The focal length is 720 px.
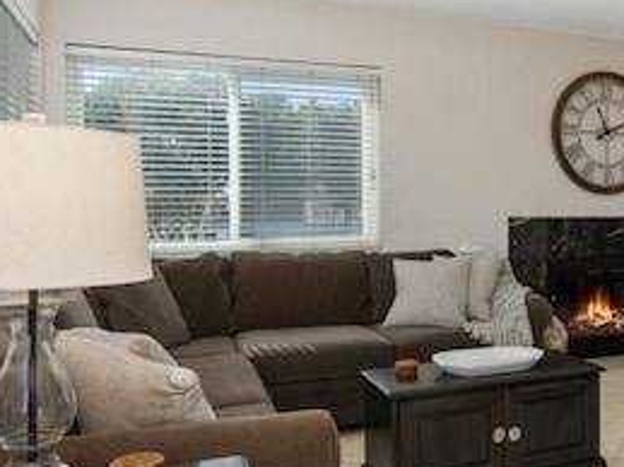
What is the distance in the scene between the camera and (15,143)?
1.31 meters

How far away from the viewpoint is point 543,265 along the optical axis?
503 cm

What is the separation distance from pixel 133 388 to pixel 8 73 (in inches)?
86.3

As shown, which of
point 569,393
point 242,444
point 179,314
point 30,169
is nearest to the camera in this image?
point 30,169

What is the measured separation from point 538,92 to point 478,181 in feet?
2.72

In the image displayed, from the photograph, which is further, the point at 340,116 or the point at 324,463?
the point at 340,116

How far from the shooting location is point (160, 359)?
238 cm

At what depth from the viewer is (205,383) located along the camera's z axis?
120 inches

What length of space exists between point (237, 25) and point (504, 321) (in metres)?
2.41

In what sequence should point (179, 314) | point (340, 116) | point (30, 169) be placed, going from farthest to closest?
point (340, 116)
point (179, 314)
point (30, 169)

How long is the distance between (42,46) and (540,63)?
3.14 metres

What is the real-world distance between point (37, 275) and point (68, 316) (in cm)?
183

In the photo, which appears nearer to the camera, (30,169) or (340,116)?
(30,169)

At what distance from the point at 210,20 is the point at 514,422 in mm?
3036

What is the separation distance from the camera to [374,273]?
14.6 feet

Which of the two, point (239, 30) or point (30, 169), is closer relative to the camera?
point (30, 169)

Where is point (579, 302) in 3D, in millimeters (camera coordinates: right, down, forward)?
(2016, 525, 5175)

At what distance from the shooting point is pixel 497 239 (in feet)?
16.3

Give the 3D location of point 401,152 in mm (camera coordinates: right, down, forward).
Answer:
(613, -538, 4811)

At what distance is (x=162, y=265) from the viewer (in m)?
4.22

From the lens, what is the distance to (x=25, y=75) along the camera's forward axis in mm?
4017

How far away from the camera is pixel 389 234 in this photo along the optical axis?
15.7ft

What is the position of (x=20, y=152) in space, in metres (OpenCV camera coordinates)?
(-0.44, -0.13, 1.31)
